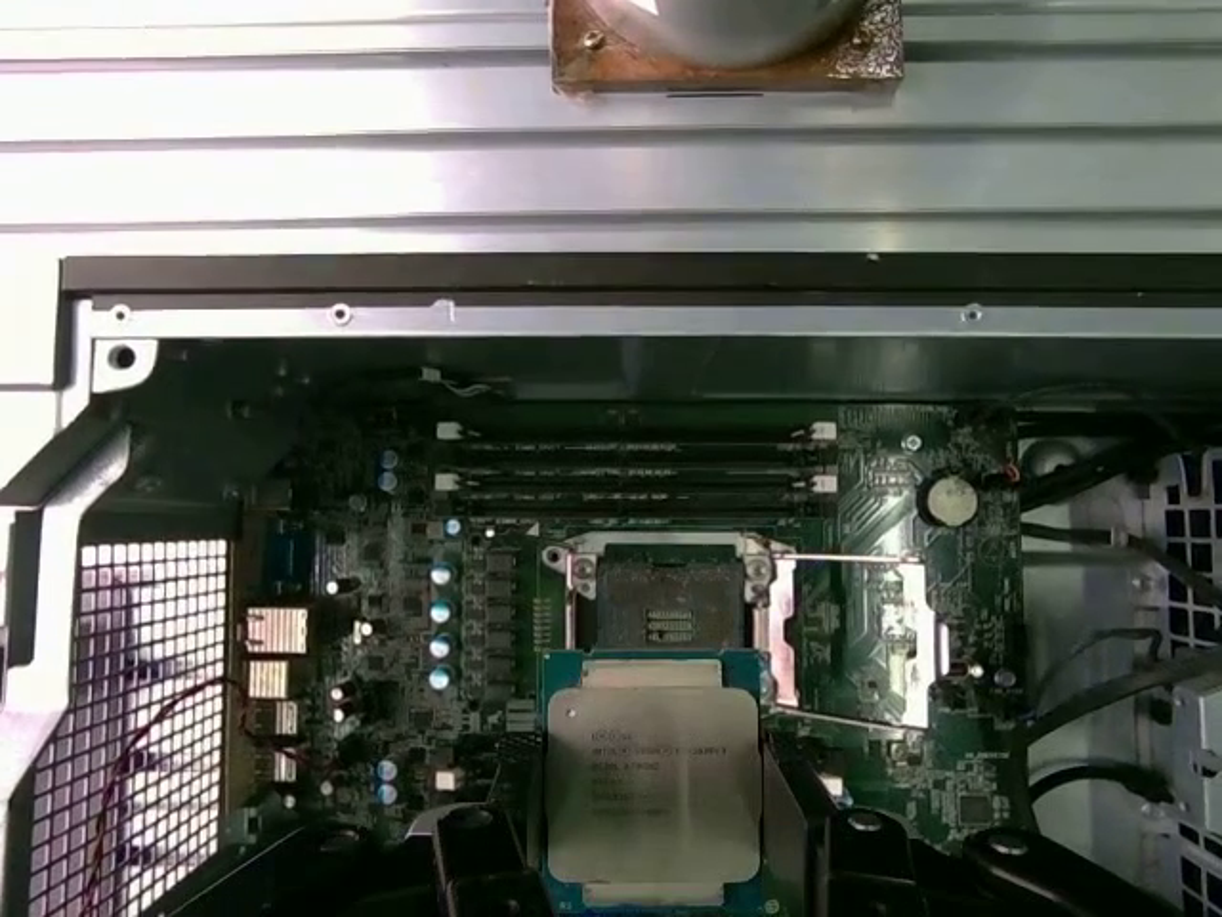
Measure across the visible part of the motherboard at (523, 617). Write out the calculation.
True span ≈ 30.0 cm
Endpoints: (247, 614), (1020, 625)
Span in pixels = √((1020 − 247)² + (625 − 614)²) = 773 px
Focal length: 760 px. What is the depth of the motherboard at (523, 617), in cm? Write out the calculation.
Distance = focal length × true span ÷ span in pixels = 760 × 30.0 ÷ 773 = 29.5 cm
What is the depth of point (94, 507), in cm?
18.2
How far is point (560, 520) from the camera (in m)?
0.310
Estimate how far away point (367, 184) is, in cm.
33.8
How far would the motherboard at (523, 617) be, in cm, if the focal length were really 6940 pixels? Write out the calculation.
Distance = focal length × true span ÷ span in pixels = 6940 × 30.0 ÷ 773 = 269.3 cm
